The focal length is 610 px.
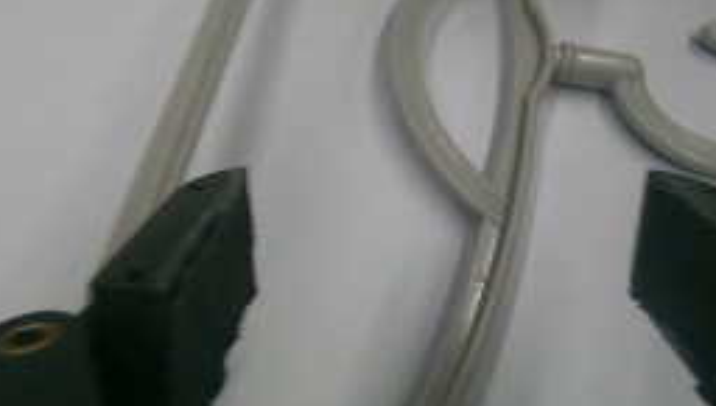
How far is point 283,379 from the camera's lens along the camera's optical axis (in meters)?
0.15

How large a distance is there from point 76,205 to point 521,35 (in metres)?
0.15

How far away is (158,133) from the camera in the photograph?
0.19 m

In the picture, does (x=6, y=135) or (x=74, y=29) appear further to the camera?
(x=74, y=29)

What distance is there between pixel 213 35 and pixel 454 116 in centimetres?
8.7

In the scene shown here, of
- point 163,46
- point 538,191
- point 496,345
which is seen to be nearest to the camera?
point 496,345

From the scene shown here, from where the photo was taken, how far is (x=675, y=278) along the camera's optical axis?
90mm

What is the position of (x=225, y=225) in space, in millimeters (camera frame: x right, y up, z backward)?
(-18, -3, -86)

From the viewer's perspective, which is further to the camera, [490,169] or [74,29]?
[74,29]

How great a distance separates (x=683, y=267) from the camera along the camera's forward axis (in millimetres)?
87

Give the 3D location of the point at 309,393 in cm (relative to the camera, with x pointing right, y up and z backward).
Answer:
(-1.2, -4.6, -15.0)

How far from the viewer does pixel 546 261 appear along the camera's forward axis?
0.547ft

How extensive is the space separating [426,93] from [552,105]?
4.2 centimetres

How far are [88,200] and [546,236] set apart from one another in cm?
13.0

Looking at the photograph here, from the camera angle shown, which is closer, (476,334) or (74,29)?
(476,334)

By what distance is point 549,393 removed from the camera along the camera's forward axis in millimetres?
150

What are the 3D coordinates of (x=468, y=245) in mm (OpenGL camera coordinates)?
(31, -12, -169)

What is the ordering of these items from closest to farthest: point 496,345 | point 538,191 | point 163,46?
point 496,345, point 538,191, point 163,46

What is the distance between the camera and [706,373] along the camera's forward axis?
0.272 feet

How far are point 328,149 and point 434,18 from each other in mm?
67

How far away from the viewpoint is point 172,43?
20.5 centimetres

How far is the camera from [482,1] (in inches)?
8.55

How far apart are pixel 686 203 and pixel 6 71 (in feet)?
0.66
